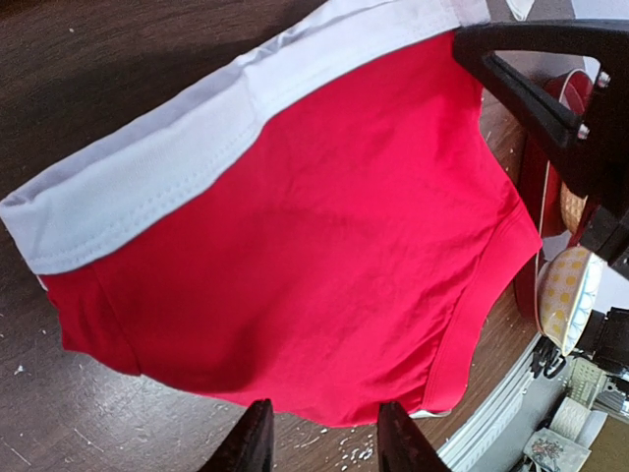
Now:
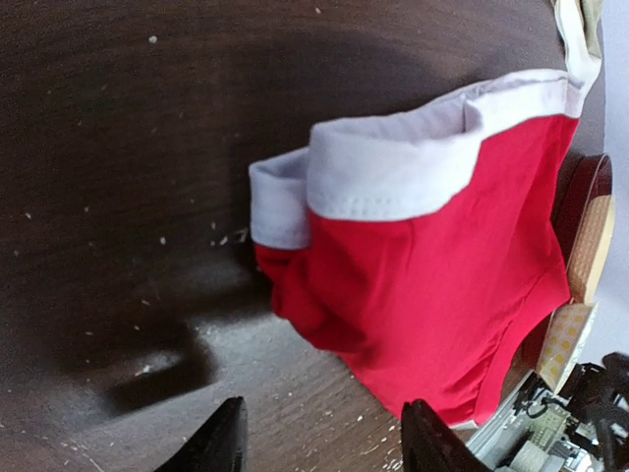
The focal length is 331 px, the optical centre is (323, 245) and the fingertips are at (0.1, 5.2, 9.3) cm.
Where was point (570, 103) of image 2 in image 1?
[462, 8]
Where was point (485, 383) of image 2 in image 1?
[436, 365]
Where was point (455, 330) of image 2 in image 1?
[367, 315]
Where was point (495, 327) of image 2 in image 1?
[440, 300]
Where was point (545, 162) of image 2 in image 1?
[453, 97]
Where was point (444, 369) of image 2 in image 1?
[363, 360]
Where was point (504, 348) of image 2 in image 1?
[461, 320]
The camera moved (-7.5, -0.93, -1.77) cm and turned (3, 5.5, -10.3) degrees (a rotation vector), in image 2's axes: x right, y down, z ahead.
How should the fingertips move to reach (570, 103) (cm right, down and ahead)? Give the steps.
In image 1: (462, 8)
Lens distortion: too large to triangulate
Estimated depth ≈ 14.3 cm
Right of the camera ≈ 14.3 cm
Down from the camera ≈ -8.2 cm
From the fingertips = (right, down, depth) − fingertips = (14.3, -8.2, 14.3) − (0.1, 5.2, 9.3) = (14.2, -13.4, 5.0) cm
Would the fingertips close on that exact spot? no
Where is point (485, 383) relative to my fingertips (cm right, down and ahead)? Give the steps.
In image 1: (436, 365)
Lens distortion: too large to triangulate
Estimated depth ≈ 19.6 cm
Right of the camera ≈ 11.1 cm
Down from the camera ≈ 9.5 cm
From the fingertips = (right, down, depth) − fingertips = (11.1, 9.5, 19.6) − (0.1, 5.2, 9.3) = (11.0, 4.3, 10.3) cm
Would the fingertips close on that exact spot? no
